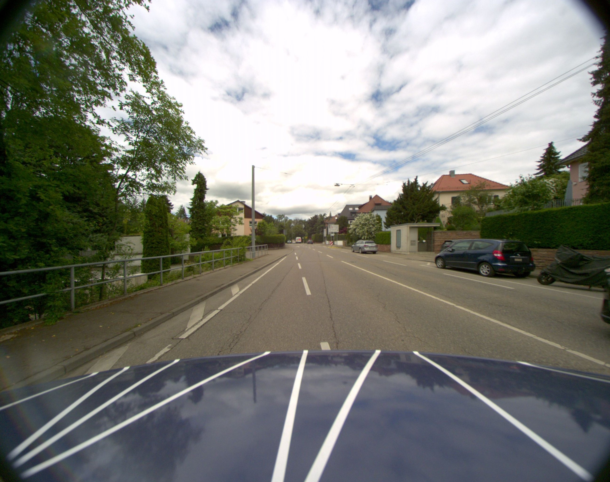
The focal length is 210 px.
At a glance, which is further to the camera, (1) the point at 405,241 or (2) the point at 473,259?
(1) the point at 405,241

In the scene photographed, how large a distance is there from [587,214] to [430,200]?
2195 cm

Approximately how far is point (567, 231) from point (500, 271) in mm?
3920

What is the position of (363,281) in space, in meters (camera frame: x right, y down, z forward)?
(2.25, 1.49, 8.44)

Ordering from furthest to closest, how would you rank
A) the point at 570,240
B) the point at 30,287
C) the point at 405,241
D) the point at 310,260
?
the point at 405,241
the point at 310,260
the point at 570,240
the point at 30,287

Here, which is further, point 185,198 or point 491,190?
point 491,190

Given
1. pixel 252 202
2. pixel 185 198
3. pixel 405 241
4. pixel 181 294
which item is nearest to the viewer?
pixel 181 294

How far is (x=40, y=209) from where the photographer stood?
13.6ft

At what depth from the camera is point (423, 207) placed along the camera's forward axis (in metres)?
27.4

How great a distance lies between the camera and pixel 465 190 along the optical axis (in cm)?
3029

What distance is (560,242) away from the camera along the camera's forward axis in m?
9.26

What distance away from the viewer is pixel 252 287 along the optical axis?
7913mm

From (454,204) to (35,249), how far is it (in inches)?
1372

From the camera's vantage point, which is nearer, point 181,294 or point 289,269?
point 181,294

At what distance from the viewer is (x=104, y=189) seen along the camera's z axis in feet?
18.5

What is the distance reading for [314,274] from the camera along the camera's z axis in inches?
413

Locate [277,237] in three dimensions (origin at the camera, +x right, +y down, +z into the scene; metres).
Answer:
(-4.45, -0.88, 32.88)

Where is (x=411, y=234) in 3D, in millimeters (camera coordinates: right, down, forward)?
(10352, -908, 21048)

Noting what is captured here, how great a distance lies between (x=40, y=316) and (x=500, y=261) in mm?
13908

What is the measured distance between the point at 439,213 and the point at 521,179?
18800 mm

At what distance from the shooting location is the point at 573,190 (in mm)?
18343

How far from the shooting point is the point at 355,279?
353 inches

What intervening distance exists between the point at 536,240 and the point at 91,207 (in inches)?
661
